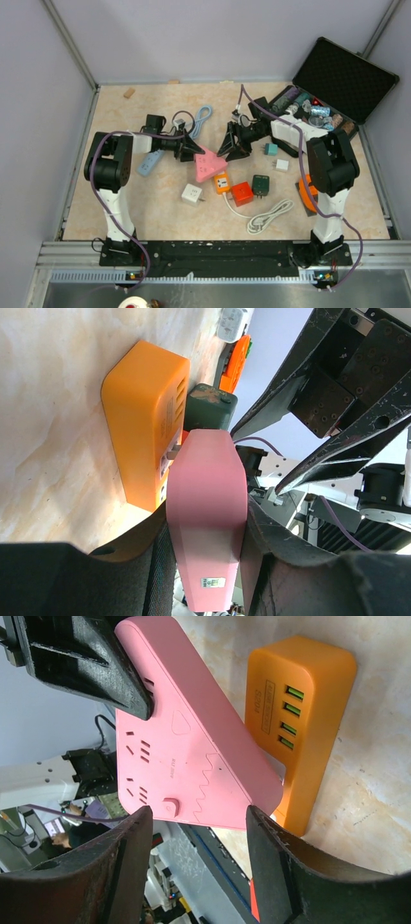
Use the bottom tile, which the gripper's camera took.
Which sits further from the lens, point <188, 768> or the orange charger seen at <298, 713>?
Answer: Probably point <188, 768>.
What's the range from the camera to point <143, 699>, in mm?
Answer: Somewhere near 151 millimeters.
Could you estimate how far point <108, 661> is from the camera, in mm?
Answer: Approximately 151 millimeters.
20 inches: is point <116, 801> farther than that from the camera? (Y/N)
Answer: Y
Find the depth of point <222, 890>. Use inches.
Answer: Estimated at 19 inches.
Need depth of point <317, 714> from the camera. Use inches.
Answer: Roughly 5 inches.
